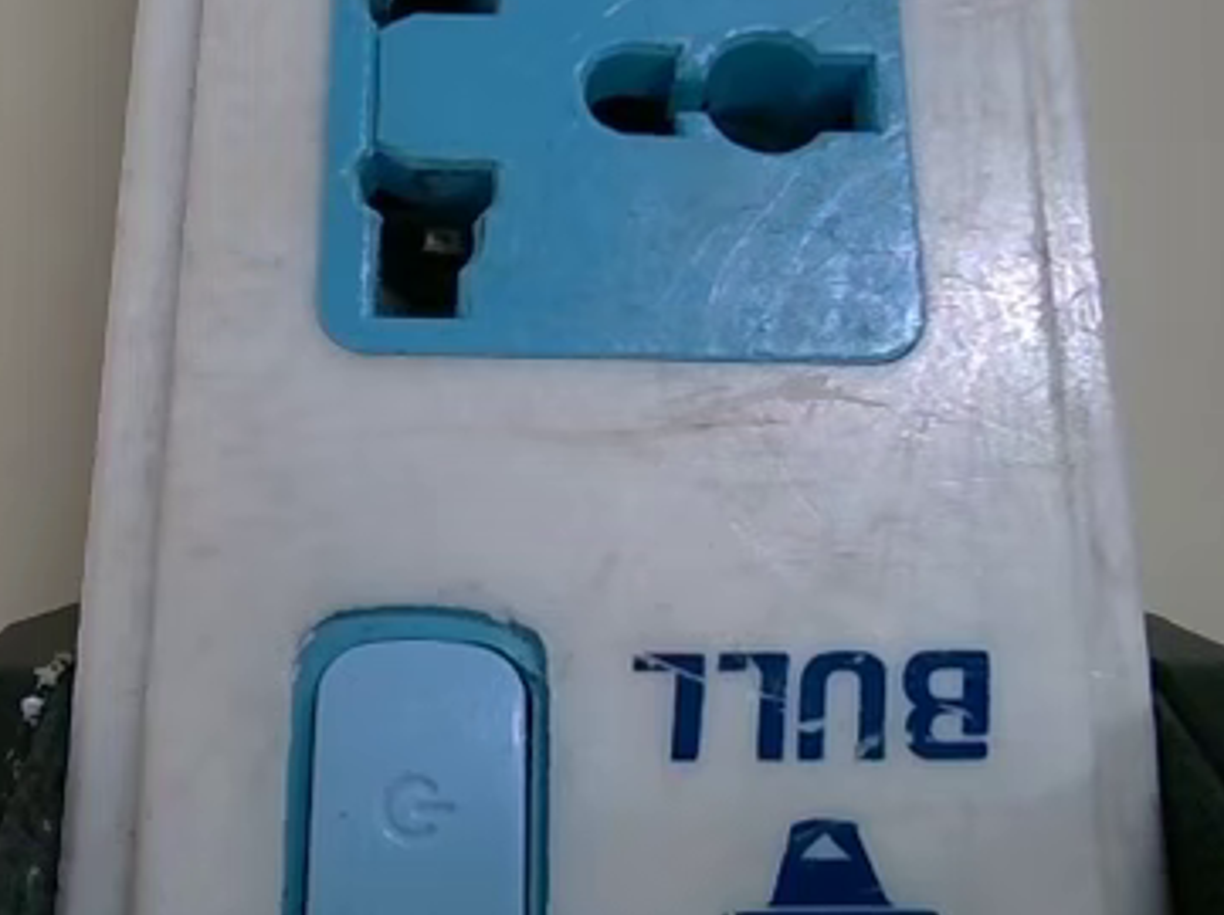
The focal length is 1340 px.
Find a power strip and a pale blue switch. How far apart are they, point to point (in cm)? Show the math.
Power strip: pixel (615, 784), depth ~ 7.1 cm
Pale blue switch: pixel (418, 743), depth ~ 7.1 cm
Gap in the image plane ~ 1.1 cm
Depth gap = 7.1 - 7.1 = 0.0 cm
Distance = sqrt(gap in the image plane**2 + depth gap**2) = sqrt(1.1**2 + 0.0**2) = 1.1 cm
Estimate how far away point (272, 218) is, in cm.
7.8
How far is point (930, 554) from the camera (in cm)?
7.3
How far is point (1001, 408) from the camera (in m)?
0.07
